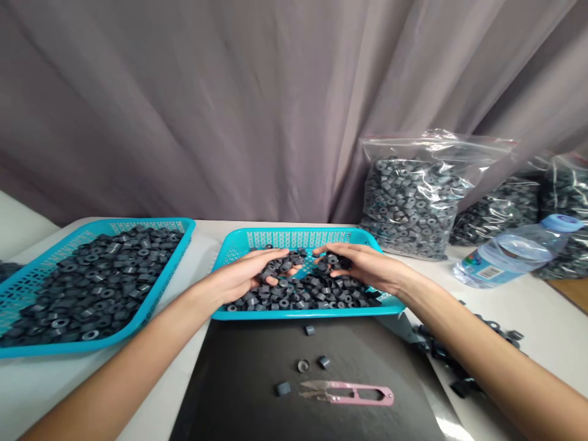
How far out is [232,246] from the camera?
367 mm

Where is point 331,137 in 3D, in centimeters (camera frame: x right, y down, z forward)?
(6.0, -17.5, 30.9)

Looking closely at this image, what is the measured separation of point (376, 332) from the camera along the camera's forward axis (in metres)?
0.276

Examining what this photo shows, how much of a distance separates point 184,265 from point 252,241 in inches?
5.50

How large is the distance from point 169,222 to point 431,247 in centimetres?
52.5

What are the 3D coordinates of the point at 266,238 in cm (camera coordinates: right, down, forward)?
(-5.5, 4.9, 40.0)

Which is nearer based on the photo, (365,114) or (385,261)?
(385,261)

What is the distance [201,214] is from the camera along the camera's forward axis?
49.8cm

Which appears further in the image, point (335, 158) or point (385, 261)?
point (335, 158)

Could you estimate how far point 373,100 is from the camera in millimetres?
296

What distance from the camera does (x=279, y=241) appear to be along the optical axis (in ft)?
1.326

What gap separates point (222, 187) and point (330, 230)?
10.23 inches

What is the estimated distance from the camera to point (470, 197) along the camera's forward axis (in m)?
0.428

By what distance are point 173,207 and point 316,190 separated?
1.139ft

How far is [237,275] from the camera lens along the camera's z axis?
24.1 centimetres

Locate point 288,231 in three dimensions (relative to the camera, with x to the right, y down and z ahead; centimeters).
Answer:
(-1.1, 3.0, 39.5)

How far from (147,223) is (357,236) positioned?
435 millimetres

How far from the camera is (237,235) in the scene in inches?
14.58

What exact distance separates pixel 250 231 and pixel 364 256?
8.76 inches

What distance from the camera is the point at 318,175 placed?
374 mm

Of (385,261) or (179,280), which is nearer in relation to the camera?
(385,261)
